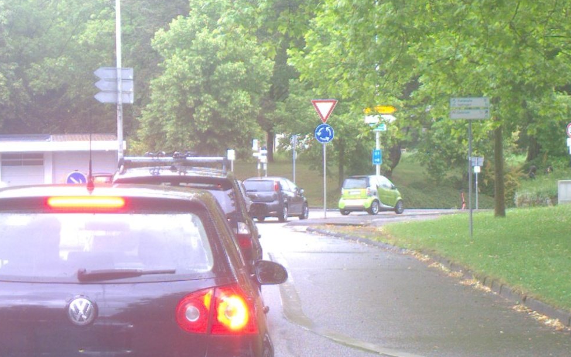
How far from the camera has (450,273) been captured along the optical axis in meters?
32.7

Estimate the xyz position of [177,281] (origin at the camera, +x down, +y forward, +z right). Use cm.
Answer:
(44, 860, -46)

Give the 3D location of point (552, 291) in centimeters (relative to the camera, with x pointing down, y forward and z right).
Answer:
(137, 2481, 328)

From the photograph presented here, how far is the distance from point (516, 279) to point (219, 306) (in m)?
19.8

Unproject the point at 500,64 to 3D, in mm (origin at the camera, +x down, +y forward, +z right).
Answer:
(-2606, 46309, 4916)

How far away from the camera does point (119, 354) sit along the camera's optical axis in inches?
337

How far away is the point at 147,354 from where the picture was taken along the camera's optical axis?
858cm

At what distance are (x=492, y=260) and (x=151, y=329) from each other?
81.9 feet

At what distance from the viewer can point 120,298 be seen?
8604mm

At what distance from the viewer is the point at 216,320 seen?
28.1ft

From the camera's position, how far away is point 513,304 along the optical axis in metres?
25.2

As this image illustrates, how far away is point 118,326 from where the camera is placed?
8.50 metres

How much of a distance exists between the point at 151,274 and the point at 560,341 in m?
11.4

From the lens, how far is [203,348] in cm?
861

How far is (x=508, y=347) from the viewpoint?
1873cm
